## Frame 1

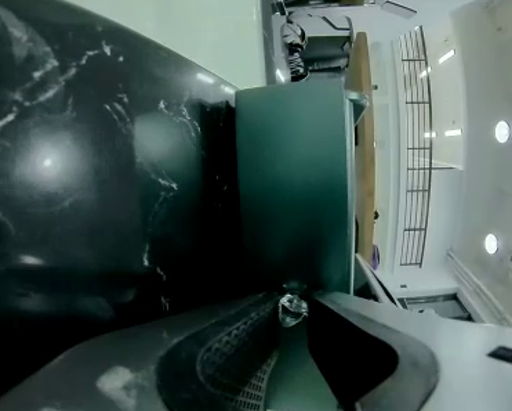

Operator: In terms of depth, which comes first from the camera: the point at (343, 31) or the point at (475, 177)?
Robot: That would be the point at (343, 31).
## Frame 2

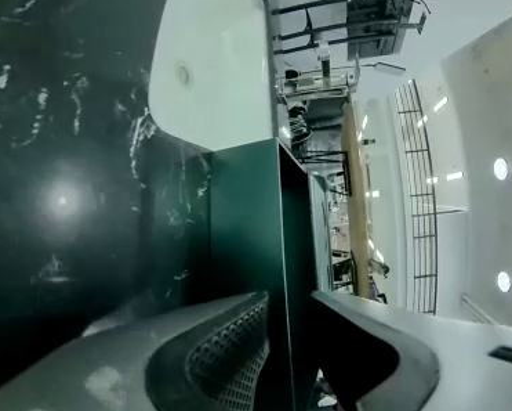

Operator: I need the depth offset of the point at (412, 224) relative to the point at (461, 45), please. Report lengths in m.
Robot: Looks like 3.25 m.
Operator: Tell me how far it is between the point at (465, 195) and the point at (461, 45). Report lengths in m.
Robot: Looks like 4.87 m.
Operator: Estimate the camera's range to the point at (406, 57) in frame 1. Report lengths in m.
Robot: Somewhere near 3.84 m.
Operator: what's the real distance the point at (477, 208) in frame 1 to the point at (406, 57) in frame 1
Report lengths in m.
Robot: It's about 4.70 m.
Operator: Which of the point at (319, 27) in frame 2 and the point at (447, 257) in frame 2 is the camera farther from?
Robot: The point at (447, 257) in frame 2 is more distant.
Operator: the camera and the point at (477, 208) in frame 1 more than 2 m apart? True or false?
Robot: true
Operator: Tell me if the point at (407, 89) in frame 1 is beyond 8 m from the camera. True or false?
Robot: false
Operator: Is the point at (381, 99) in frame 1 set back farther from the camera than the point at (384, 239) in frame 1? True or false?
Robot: false
